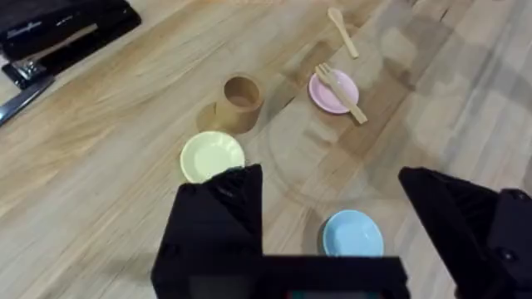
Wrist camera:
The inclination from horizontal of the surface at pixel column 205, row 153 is 3°.
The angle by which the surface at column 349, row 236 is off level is 2°.
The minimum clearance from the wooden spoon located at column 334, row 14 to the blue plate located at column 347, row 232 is 26 cm.
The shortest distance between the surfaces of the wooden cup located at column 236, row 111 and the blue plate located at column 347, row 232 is 15 cm.
